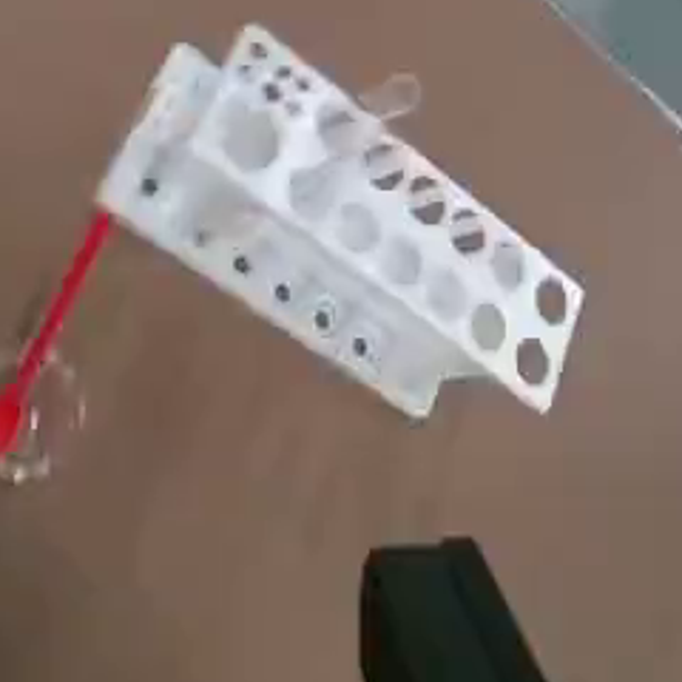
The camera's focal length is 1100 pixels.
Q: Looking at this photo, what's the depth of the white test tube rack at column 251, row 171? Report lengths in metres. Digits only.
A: 0.456
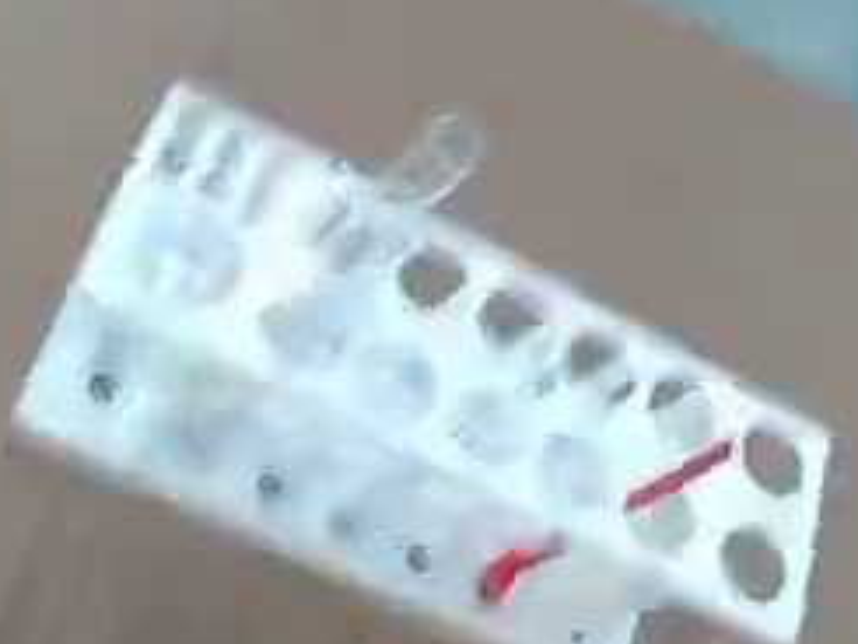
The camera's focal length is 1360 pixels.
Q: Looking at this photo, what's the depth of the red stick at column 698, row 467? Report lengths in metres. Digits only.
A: 0.336
